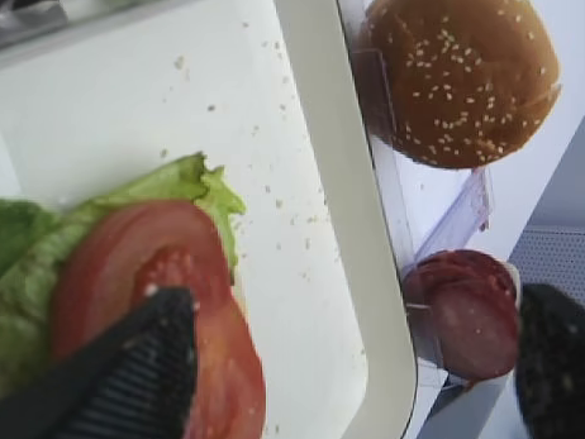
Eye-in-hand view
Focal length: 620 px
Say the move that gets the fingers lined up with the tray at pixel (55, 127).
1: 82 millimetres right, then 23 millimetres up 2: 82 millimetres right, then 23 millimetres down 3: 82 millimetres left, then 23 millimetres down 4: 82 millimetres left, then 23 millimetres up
4: 82 millimetres left, then 23 millimetres up
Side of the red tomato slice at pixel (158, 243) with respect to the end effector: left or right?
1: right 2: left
2: left
